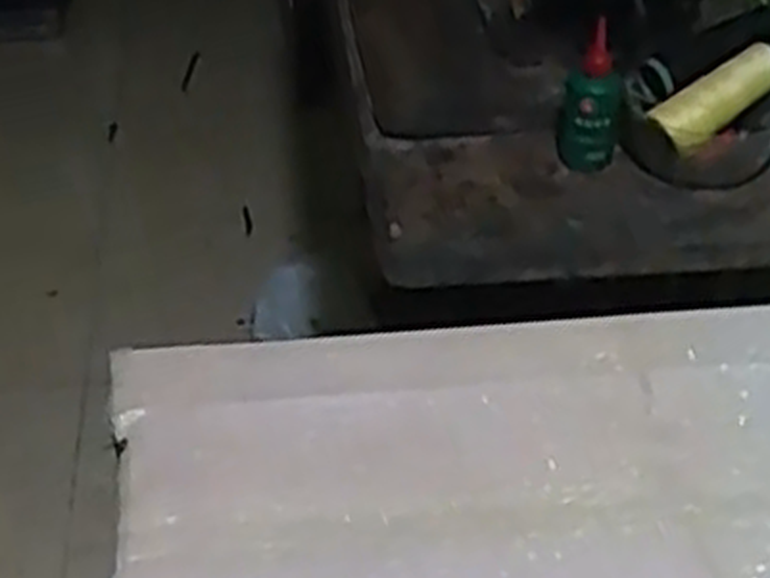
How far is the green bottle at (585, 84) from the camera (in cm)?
94.3
